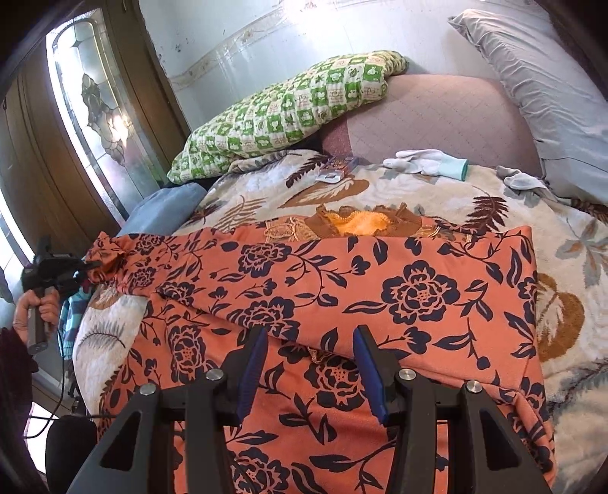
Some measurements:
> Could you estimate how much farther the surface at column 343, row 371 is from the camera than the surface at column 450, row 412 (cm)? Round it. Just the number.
12
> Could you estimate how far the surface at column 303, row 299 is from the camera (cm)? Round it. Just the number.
23
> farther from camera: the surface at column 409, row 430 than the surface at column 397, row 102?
No.
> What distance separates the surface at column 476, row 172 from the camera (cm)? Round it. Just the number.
33
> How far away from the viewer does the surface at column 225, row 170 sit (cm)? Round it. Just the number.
59
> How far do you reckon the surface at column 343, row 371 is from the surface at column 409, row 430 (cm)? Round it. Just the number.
13
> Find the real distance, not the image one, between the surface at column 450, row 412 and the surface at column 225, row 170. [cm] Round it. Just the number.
68
